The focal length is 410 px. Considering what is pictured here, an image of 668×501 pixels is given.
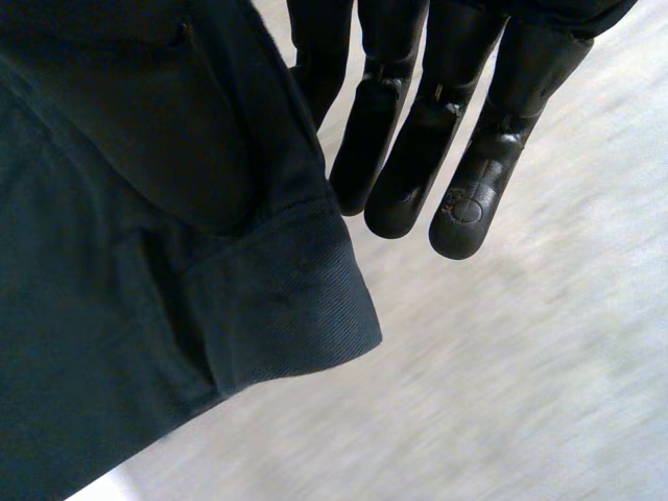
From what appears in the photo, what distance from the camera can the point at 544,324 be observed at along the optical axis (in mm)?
552

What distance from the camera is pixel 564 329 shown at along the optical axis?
1.810 ft

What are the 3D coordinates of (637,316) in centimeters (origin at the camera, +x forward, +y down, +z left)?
(55.8, 9.6, -42.0)

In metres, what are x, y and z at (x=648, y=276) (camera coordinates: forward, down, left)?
(0.568, 0.040, -0.444)

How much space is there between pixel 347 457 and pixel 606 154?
1.814 ft

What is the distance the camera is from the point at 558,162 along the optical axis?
23.57 inches

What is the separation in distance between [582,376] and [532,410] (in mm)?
84

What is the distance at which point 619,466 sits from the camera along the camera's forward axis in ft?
1.698

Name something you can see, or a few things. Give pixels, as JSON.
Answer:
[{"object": "stitched cuff", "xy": [303, 303]}]

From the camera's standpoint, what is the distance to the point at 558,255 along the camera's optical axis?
57.3 cm

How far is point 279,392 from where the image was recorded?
521mm

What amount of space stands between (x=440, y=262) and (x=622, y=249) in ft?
0.857

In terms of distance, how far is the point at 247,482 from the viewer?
49.8 cm

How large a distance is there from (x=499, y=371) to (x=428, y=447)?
135 millimetres

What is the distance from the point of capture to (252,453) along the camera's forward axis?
505 mm
